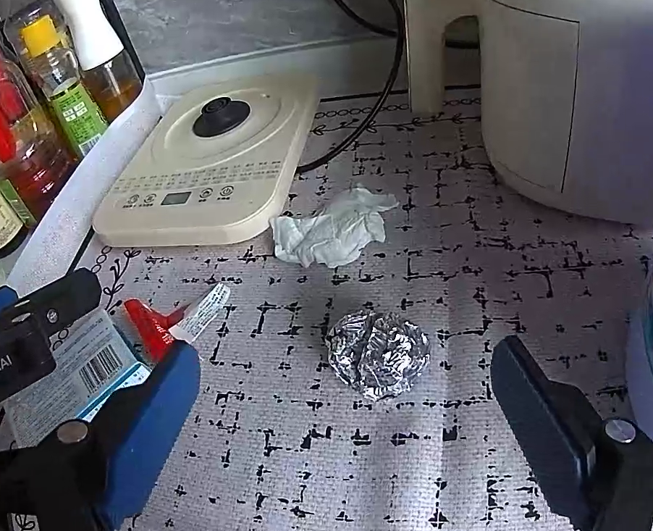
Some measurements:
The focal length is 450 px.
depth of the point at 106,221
32.7 cm
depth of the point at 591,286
22.7 cm
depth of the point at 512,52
20.7 cm
